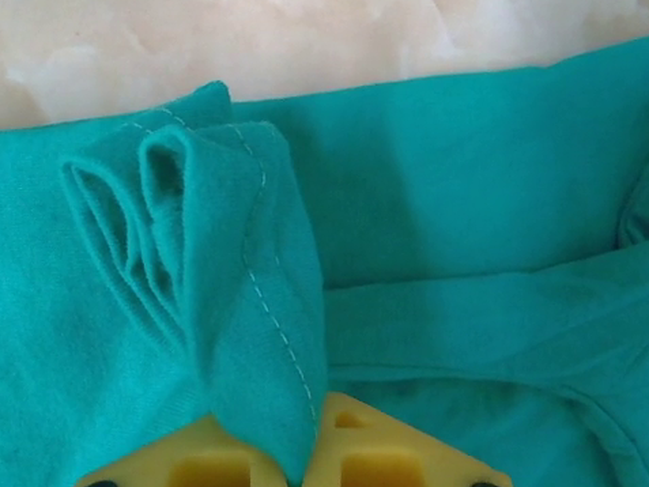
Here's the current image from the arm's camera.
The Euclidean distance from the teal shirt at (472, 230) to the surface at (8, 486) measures 4.9 in.
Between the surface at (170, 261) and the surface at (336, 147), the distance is 2.8 in.
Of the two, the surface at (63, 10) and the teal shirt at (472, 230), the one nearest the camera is the surface at (63, 10).
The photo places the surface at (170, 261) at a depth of 2.7 in.
